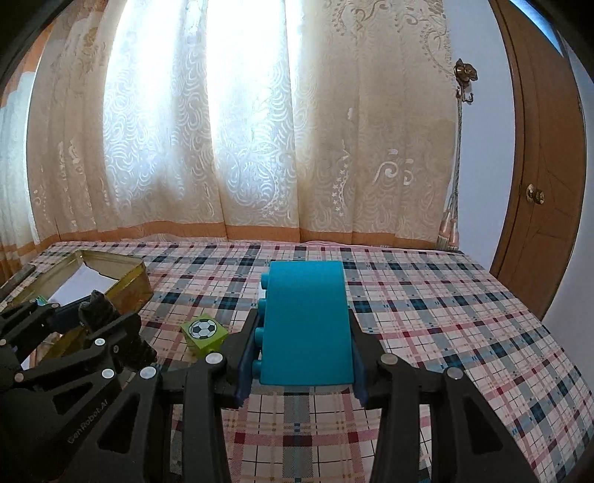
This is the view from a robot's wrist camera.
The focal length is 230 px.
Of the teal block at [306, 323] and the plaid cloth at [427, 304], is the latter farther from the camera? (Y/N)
Y
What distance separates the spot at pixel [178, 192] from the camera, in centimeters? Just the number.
39.5
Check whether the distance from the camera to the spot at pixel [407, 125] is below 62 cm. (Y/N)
Y
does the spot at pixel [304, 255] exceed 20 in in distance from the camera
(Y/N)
N
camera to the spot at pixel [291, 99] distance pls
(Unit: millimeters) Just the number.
327
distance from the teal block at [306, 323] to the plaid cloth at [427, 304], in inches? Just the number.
10.1
